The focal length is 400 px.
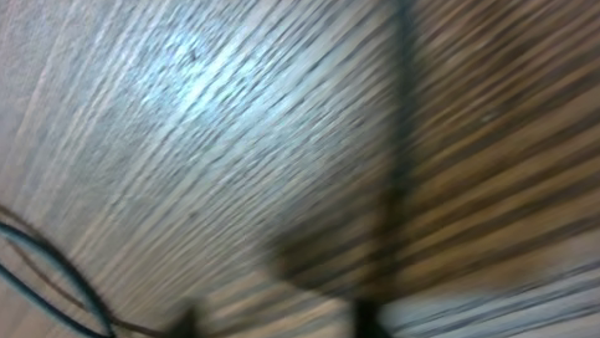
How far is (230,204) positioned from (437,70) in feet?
0.20

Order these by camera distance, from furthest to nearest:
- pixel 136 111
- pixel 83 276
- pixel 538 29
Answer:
1. pixel 83 276
2. pixel 136 111
3. pixel 538 29

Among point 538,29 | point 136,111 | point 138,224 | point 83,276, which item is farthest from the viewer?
point 83,276

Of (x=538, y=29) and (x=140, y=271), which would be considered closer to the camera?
(x=538, y=29)

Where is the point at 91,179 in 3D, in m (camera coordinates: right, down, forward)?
(-0.065, 0.003, 0.122)

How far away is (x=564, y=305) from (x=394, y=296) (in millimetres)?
35

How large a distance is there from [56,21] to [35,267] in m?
0.11

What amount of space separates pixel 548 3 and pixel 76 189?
13.3 cm

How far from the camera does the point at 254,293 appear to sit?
0.12 m

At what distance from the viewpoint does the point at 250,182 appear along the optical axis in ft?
0.33

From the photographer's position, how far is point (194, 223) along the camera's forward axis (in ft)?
0.37

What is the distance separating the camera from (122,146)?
110mm

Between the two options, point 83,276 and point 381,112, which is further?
point 83,276

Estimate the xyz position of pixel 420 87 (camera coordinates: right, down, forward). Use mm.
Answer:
(22, -15, 75)

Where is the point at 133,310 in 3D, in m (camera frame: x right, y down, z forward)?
(-0.063, 0.053, 0.149)

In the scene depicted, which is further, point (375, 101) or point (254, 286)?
point (254, 286)

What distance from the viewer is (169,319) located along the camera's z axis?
14.2cm

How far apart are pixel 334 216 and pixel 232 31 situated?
4.7 cm

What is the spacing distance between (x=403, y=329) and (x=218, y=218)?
56 millimetres

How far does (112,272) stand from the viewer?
0.467ft

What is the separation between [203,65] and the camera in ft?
0.29

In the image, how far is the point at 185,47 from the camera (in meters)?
0.09

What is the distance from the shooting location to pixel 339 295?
10.6 cm
